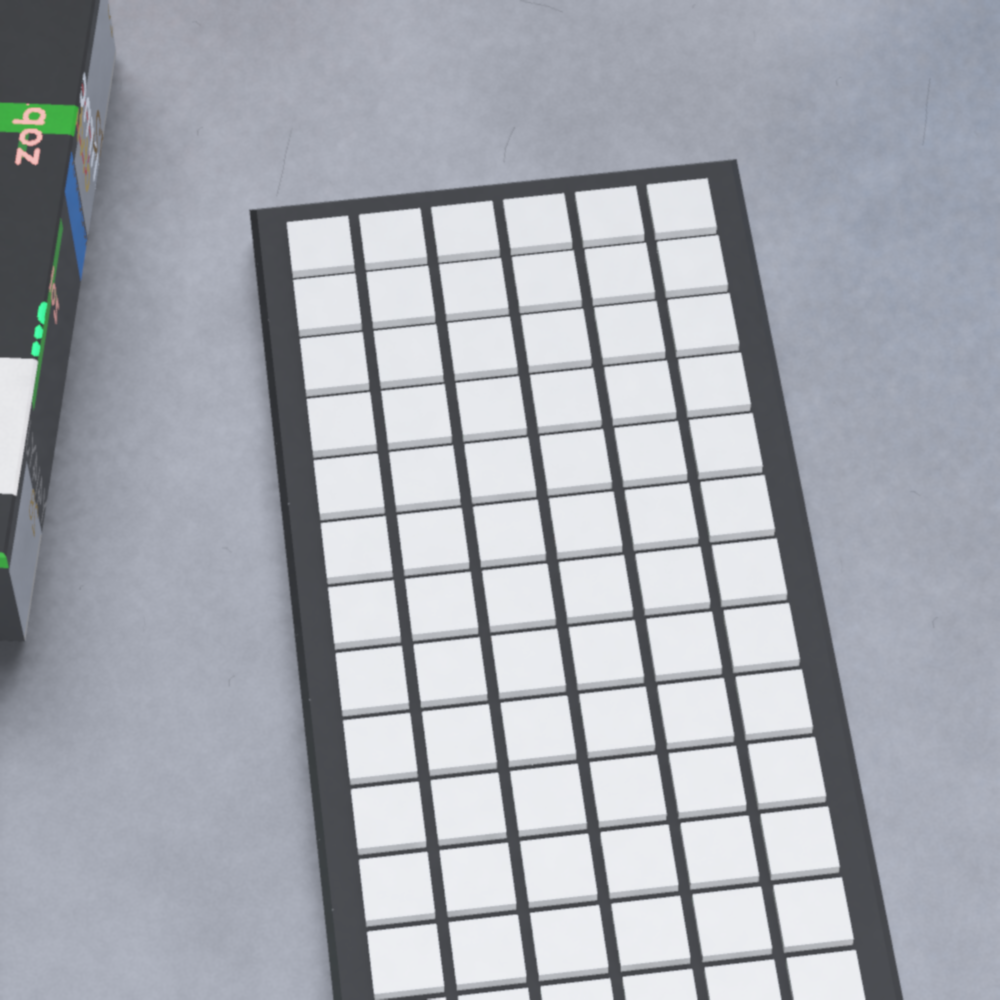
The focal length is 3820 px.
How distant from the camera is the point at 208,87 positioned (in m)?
1.047

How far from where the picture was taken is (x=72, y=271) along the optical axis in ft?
3.264

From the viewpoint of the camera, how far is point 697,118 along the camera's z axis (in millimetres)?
1038

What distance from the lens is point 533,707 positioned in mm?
916

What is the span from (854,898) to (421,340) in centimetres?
19.0

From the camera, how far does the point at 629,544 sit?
0.945 metres

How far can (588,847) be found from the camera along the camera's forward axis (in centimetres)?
89.5

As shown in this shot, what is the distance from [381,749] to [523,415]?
10.3 cm

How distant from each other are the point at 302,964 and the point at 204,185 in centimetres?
23.6

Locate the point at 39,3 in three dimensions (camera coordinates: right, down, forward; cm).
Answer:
(-12.2, -13.1, 101.2)

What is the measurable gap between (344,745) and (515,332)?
5.07 inches

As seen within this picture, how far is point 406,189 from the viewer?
1.026m

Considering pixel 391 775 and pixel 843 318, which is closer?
pixel 391 775

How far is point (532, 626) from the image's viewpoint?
36.69 inches

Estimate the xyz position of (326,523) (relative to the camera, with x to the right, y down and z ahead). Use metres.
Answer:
(-0.043, 0.006, 0.947)

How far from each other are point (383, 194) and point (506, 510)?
11.9 centimetres

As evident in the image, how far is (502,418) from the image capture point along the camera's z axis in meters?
0.963

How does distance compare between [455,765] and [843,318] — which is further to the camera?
[843,318]

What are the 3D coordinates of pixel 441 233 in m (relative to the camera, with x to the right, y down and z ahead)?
(-0.015, -0.069, 0.996)

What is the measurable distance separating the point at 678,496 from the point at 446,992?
0.146 meters
